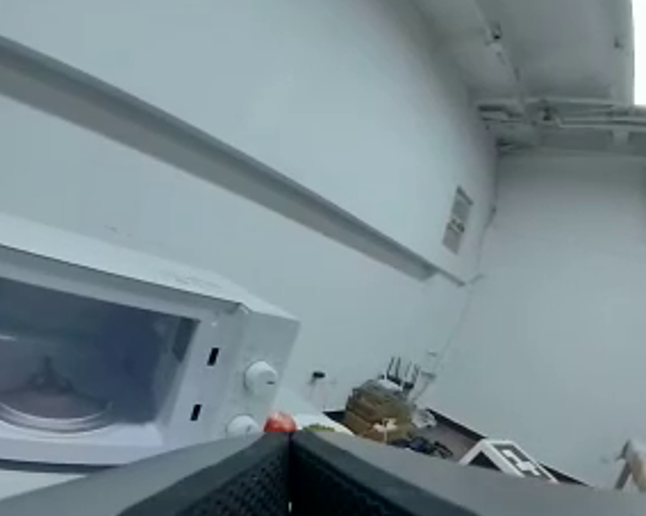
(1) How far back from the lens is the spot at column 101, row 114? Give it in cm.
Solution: 113.0 cm
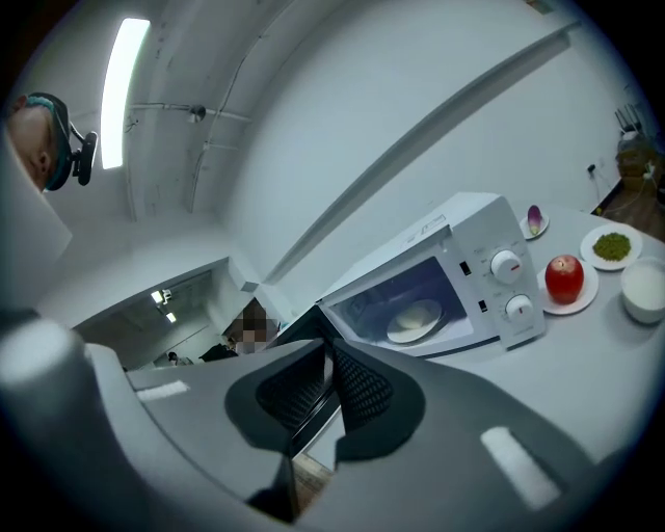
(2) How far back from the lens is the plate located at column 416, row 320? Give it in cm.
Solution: 34.1 cm
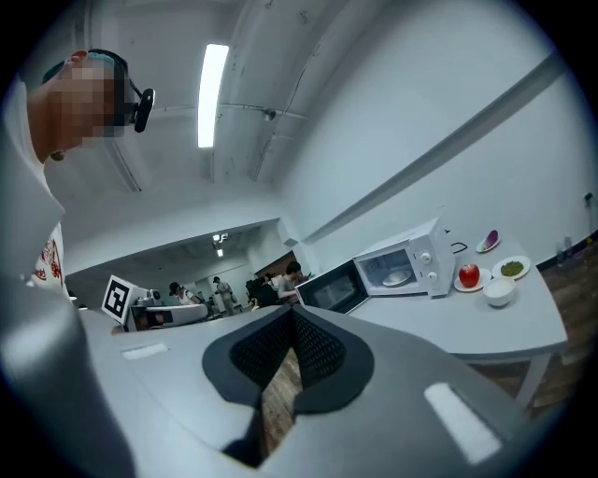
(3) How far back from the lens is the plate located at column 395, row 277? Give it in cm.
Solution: 61.1 cm
